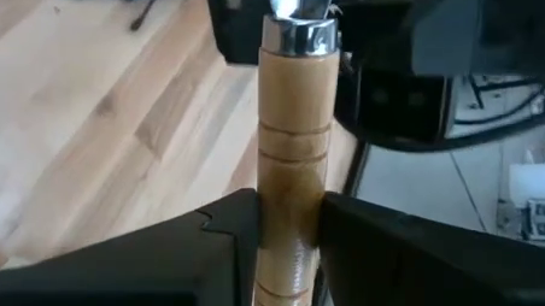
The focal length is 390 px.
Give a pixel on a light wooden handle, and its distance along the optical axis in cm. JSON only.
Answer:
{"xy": [289, 127], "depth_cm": 9.1}

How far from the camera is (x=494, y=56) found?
14.5cm

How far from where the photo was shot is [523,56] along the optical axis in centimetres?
14.4

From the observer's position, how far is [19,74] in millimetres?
290

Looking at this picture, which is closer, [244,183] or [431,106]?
[431,106]

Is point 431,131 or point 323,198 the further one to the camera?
point 431,131

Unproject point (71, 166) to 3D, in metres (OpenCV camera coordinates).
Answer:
(-0.169, 0.012, 0.319)

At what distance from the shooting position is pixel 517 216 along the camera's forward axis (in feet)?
17.646

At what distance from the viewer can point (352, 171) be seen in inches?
26.82

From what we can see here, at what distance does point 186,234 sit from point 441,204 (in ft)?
13.039

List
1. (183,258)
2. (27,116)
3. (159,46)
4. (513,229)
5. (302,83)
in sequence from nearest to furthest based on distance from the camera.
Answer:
(183,258), (302,83), (27,116), (159,46), (513,229)

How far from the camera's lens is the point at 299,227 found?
3.94 inches

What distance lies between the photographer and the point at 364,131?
0.677ft

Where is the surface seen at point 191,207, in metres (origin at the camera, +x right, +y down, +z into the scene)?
(-0.087, 0.058, 0.415)

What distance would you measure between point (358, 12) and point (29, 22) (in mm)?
269

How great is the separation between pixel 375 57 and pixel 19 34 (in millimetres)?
274

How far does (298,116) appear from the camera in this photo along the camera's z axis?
0.090 m

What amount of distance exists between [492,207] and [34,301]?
5785mm
